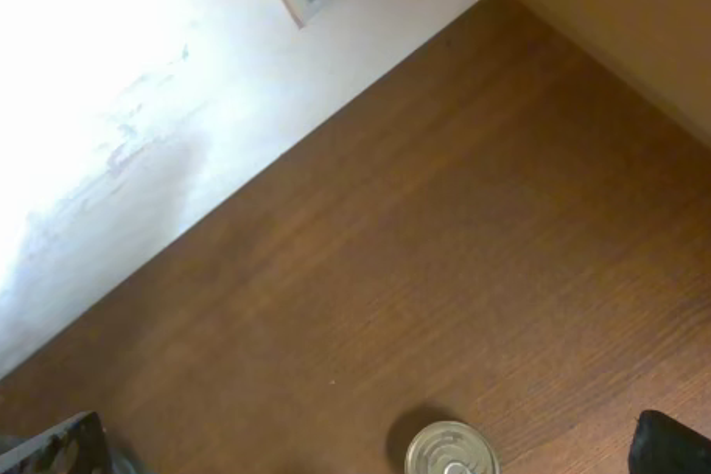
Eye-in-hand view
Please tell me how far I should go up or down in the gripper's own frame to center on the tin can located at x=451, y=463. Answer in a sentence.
For the arm to point straight at the tin can located at x=451, y=463, its up/down shift in the end effector's frame is 0.257m down.
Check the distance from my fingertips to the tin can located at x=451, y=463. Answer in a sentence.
The tin can located at x=451, y=463 is located 0.352m from the end effector's fingertips.
